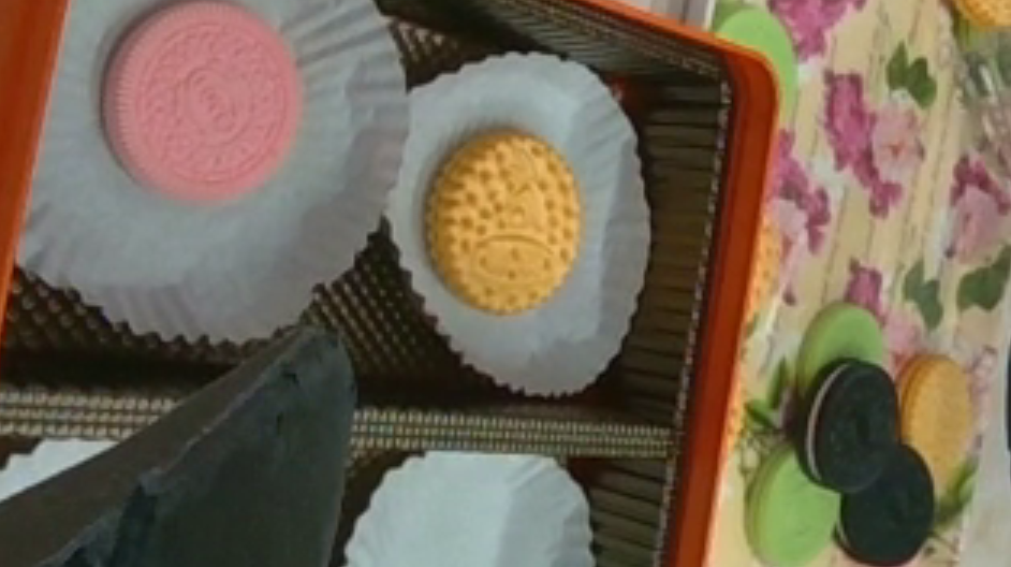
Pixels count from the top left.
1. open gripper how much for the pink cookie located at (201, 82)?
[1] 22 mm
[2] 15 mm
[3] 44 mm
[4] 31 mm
3
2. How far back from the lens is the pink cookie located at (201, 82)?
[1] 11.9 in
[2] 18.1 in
1
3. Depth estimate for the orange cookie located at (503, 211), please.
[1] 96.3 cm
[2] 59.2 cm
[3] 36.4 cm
3
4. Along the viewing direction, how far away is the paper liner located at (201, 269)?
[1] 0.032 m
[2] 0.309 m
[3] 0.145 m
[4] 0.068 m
2
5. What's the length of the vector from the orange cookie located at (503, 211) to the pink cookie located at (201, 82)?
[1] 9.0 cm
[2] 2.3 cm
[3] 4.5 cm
1
